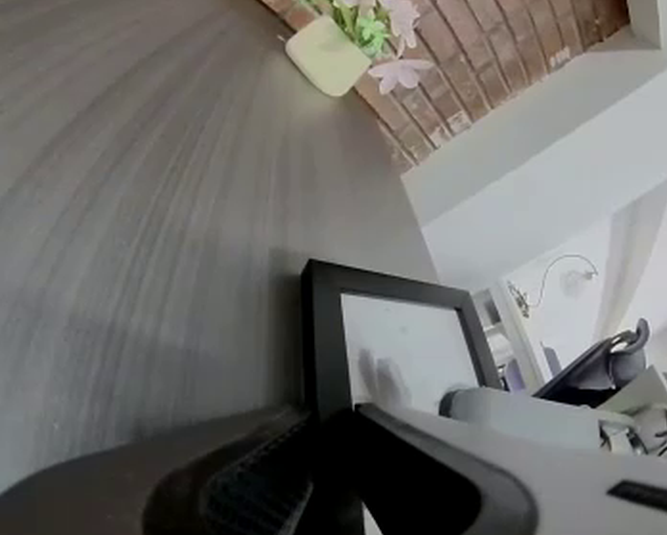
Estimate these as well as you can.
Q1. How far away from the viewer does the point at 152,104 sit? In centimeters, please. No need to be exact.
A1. Roughly 12 centimeters.

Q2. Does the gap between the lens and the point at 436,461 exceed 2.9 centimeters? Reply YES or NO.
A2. YES.

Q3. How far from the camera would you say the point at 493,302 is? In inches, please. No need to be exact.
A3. About 47 inches from the camera.

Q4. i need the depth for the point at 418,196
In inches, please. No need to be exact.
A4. Somewhere near 28 inches.

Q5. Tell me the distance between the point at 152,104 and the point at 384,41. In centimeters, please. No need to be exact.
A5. About 30 centimeters apart.

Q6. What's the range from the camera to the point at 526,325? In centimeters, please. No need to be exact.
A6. I'd say 111 centimeters.

